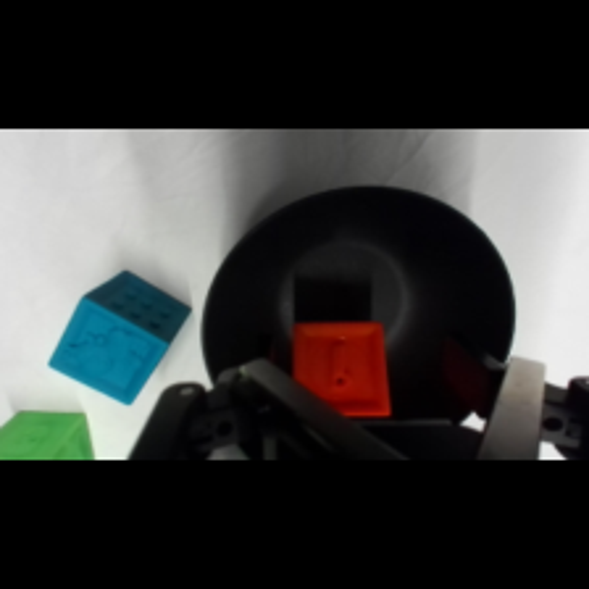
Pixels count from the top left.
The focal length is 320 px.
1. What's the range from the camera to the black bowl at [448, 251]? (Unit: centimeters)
approx. 18.8 centimeters
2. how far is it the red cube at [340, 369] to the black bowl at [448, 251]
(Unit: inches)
approx. 3.7 inches
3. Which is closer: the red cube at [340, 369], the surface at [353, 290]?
the red cube at [340, 369]
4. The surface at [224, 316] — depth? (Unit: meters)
approx. 0.191 meters
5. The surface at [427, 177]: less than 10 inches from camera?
yes
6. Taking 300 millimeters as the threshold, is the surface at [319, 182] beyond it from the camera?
no
